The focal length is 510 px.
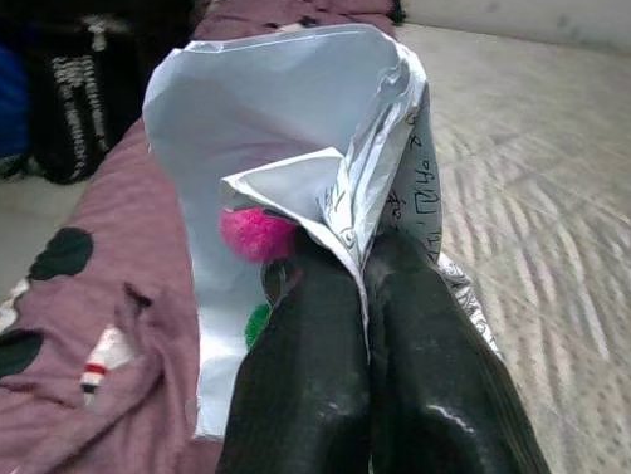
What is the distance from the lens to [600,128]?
0.96 m

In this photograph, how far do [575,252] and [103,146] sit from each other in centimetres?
105.2

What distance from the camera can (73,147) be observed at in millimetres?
1220

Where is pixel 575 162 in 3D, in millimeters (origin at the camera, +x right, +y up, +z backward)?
(436, 124, -859)

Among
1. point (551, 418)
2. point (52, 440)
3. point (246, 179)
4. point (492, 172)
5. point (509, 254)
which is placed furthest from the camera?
point (492, 172)

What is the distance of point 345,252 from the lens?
0.08 metres

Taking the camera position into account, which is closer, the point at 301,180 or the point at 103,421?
the point at 301,180

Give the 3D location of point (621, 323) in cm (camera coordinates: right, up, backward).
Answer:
(35.4, -10.1, -59.5)

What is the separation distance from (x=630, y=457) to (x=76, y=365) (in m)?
0.51

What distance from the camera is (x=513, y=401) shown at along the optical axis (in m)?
0.06

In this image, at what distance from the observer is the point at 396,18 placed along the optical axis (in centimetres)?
126.6

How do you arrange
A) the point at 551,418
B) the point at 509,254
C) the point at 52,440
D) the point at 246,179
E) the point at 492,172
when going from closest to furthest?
the point at 246,179 < the point at 52,440 < the point at 551,418 < the point at 509,254 < the point at 492,172

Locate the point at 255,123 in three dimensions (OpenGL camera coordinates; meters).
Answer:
(-0.012, 0.022, -0.102)

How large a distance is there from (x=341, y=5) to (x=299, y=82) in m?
1.22

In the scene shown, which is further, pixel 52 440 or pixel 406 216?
pixel 52 440

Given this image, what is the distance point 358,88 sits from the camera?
0.304ft

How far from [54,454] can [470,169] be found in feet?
2.23

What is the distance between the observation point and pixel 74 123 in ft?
3.91

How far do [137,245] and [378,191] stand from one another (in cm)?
54.3

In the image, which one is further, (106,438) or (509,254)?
(509,254)

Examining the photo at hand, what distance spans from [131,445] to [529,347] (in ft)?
1.35

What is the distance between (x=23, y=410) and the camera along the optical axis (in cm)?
42.5

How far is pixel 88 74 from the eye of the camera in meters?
1.14
